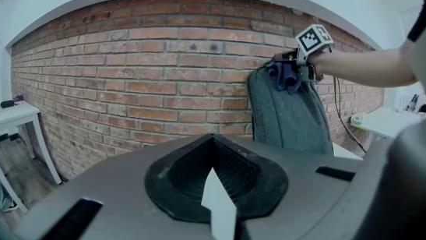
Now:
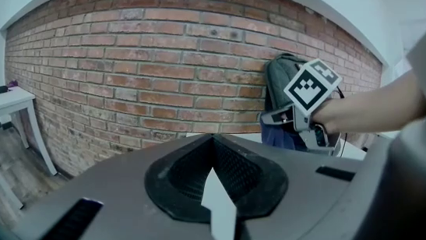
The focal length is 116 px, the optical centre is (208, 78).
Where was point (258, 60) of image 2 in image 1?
[241, 70]
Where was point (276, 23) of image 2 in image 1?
[259, 30]
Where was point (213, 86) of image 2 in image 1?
[196, 100]
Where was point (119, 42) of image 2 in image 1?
[108, 62]
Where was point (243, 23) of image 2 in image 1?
[223, 34]
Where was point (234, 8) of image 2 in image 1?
[212, 20]
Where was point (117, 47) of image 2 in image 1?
[107, 66]
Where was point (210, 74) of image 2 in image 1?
[192, 88]
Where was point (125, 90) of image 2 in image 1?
[116, 105]
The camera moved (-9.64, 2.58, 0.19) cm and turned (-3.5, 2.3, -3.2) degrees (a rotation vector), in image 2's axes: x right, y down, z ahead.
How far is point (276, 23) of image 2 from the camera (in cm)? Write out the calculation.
Match in image 1: (259, 30)
Lens distortion: too large to triangulate
Depth ≈ 47.8 cm
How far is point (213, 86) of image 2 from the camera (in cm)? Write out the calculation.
Match in image 1: (196, 100)
Lens distortion: small
Corrected for the turn = (196, 100) rotated by (3.5, -2.3, 3.2) degrees = (190, 92)
Parallax in x = 190 − 213 = -23 px
Pixels from centre = 190 − 208 = -18 px
Depth = (focal length × move right − pixels from centre × move ahead) / parallax = (116 × (-9.64) − (-18) × 0.19) / (-23) = (-1118.24 − (-3.42)) / (-23) = -1114.82 / (-23) = 48.5 cm
